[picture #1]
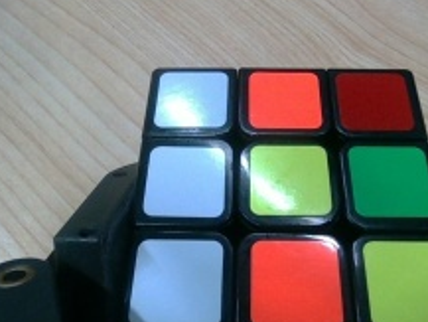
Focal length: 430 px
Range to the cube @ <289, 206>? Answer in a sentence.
I'd estimate 71 millimetres.
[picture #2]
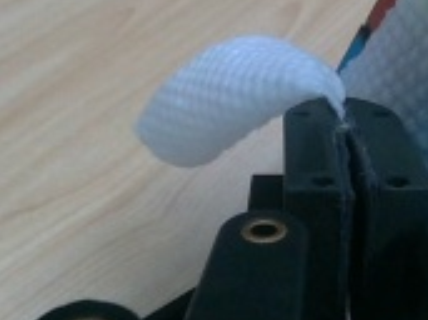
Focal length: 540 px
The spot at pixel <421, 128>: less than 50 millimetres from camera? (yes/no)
no
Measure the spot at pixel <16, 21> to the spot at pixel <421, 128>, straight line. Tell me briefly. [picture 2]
255 millimetres or so.
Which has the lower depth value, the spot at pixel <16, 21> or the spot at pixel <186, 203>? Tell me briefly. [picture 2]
Should be the spot at pixel <186, 203>.
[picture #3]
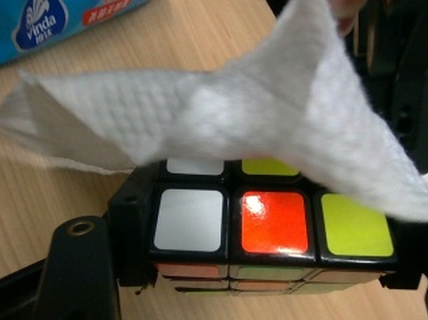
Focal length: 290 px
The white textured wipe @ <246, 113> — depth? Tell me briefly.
Somewhere near 84 millimetres.
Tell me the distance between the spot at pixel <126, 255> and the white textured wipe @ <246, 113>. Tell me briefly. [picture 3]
Around 50 millimetres.
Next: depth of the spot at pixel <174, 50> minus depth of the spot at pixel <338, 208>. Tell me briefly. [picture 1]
103 millimetres behind.
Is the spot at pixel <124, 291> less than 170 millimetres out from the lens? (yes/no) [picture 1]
yes
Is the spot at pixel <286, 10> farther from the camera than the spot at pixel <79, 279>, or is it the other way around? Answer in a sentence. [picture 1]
The spot at pixel <286, 10> is the more distant one.
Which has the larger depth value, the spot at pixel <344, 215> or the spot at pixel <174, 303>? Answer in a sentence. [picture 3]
The spot at pixel <174, 303> is farther.
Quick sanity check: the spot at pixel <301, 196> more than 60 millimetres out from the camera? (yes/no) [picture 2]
yes
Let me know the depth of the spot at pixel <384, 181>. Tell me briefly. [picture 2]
76 millimetres from the camera.
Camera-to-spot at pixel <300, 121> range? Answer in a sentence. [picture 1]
The depth is 78 millimetres.
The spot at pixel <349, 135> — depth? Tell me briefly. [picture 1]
Somewhere near 76 millimetres.
